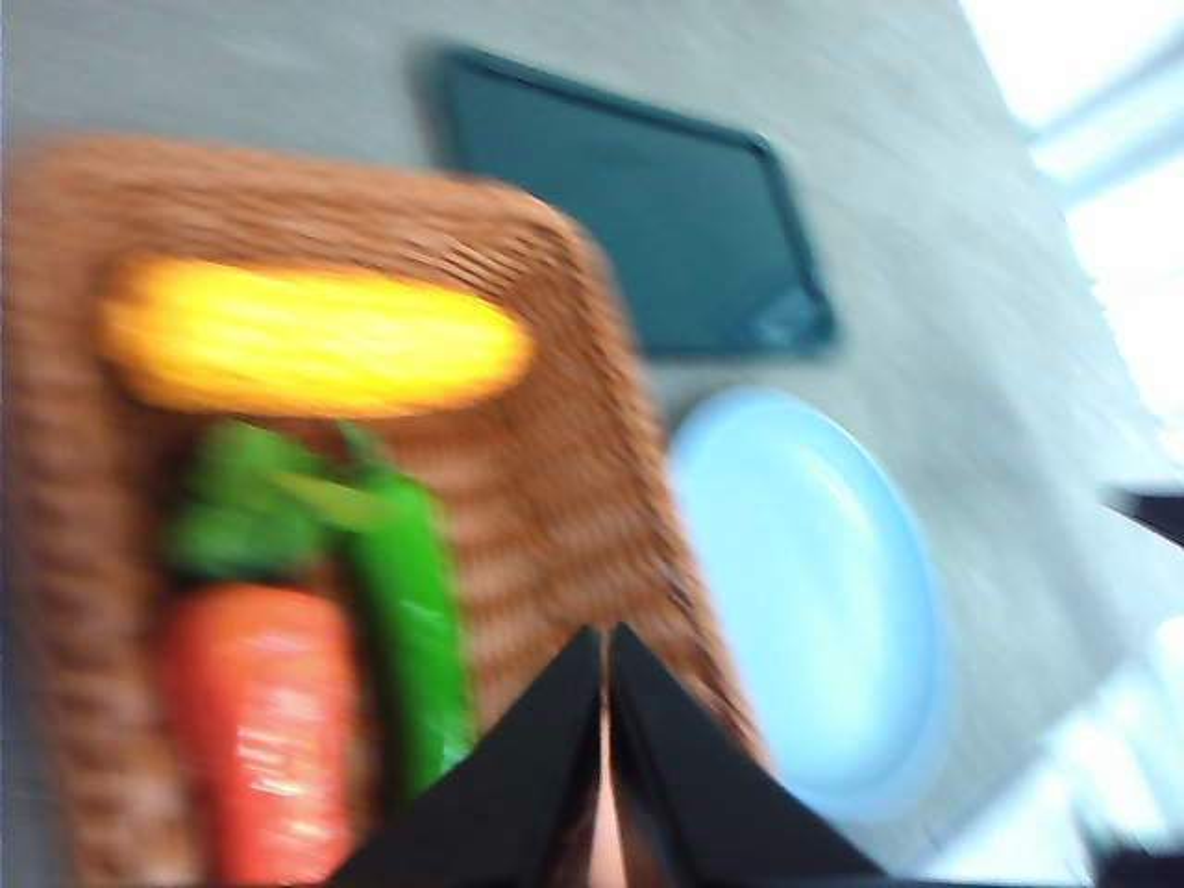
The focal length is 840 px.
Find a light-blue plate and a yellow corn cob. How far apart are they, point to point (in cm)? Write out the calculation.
Light-blue plate: at (807, 544), depth ≈ 45.4 cm
Yellow corn cob: at (272, 341), depth ≈ 24.1 cm
Gap across the image ≈ 21.8 cm
Depth gap = 45.4 − 24.1 = 21.3 cm
Straight-line distance = √(gap across the image² + depth gap²) = √(21.8² + 21.3²) = 30.5 cm
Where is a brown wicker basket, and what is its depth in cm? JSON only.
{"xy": [544, 472], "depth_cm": 32.6}
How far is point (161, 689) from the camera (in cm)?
21.2
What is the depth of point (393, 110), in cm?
38.2
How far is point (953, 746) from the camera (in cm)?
46.8
